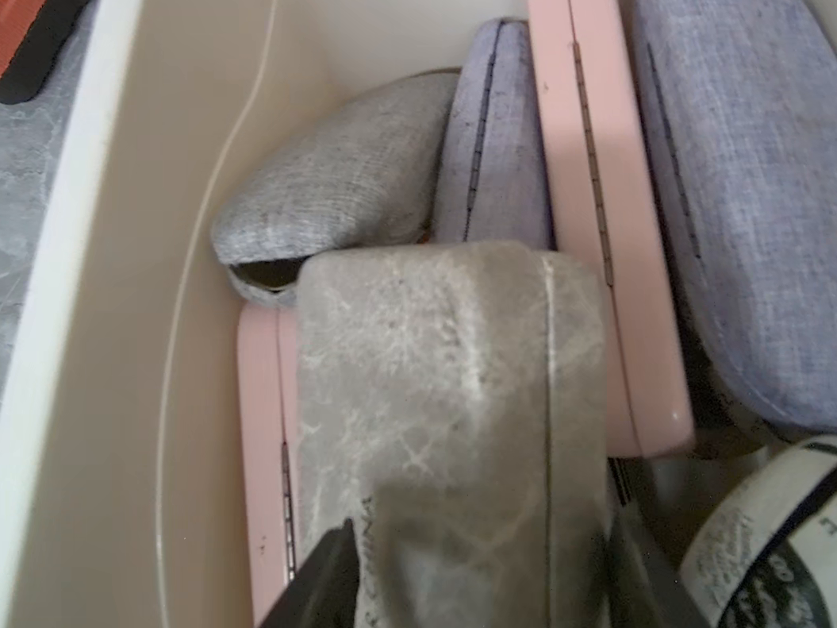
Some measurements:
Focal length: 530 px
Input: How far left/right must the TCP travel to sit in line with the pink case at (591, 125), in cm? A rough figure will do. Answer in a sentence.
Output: Measured left/right from the fingertips, the pink case at (591, 125) sits 4 cm to the right.
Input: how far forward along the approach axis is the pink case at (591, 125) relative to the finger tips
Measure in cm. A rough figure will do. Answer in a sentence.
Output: Projected onto the approach axis, the distance from the fingertips to the pink case at (591, 125) comes to 10 cm.
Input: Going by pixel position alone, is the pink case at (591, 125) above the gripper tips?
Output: Yes.
